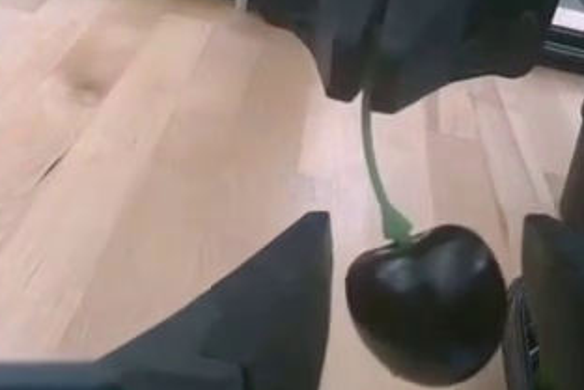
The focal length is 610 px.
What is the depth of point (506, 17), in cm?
14.8
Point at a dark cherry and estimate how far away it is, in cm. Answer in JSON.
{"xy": [424, 288], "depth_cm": 9.5}
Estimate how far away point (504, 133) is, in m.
0.516
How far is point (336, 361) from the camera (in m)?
0.302
